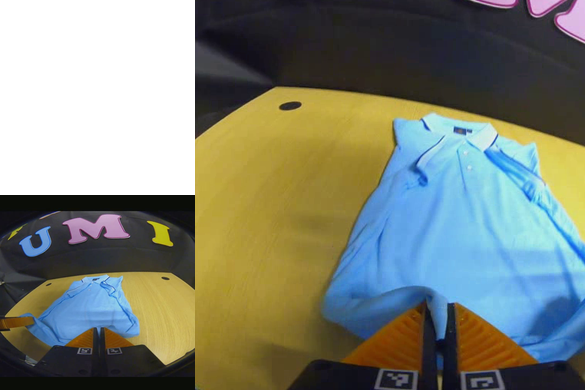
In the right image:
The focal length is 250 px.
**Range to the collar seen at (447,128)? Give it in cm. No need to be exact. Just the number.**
49

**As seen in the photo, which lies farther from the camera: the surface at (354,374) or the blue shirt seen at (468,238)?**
blue shirt seen at (468,238)

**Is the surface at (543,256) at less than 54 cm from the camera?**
Yes

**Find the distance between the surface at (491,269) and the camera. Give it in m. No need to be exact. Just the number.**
0.24

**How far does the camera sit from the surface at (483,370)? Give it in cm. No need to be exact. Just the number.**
6

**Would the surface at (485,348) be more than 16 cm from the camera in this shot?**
No

